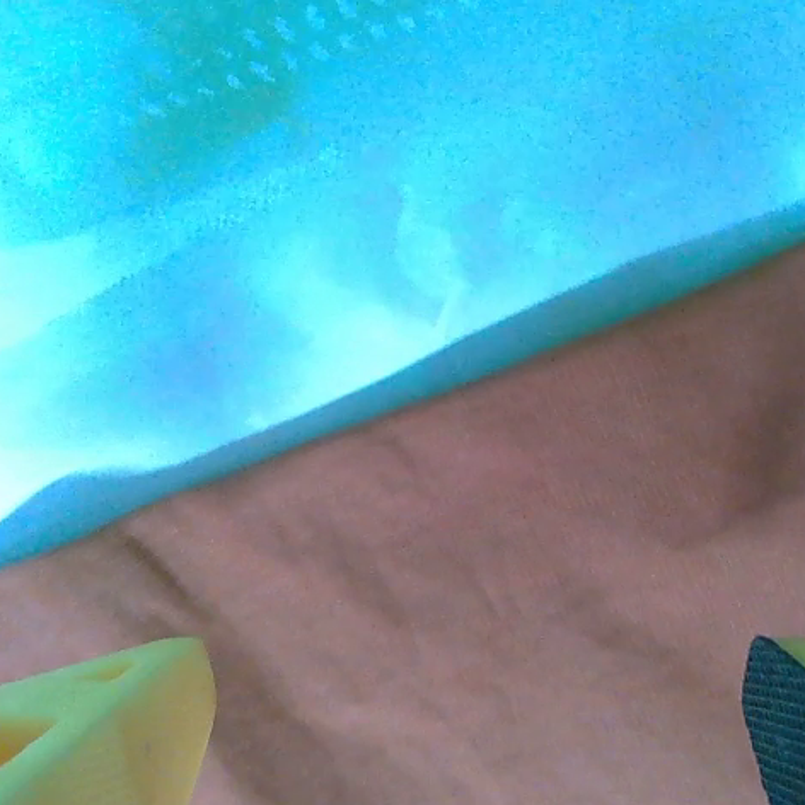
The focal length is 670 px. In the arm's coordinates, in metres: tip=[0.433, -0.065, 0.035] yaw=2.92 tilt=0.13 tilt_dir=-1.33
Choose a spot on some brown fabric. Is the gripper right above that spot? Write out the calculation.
Brown fabric: pixel (485, 604)
Where the gripper would land: (491, 565)
Offset right in the picture ~ -0.001 m
Offset up in the picture ~ -0.009 m
Picture right, in the arm's axes = (cos(yaw), sin(yaw)) = (cos(2.92), sin(2.92)) = (-0.976, 0.220)
Picture up, in the arm's axes = (-sin(yaw), cos(yaw)) = (-0.220, -0.976)
Move = offset right * picture right + offset up * picture up = -0.001 * (-0.976, 0.220) + (-0.009) * (-0.220, -0.976) = (0.003, 0.009) m
New position = tip + move = (0.433, -0.065) + (0.003, 0.009) = (0.436, -0.056) m
Distance to move = sqrt(0.003**2 + 0.009**2) = 0.009 m
Lined up (within 0.02 m)? 0.009 < 0.02, so yes
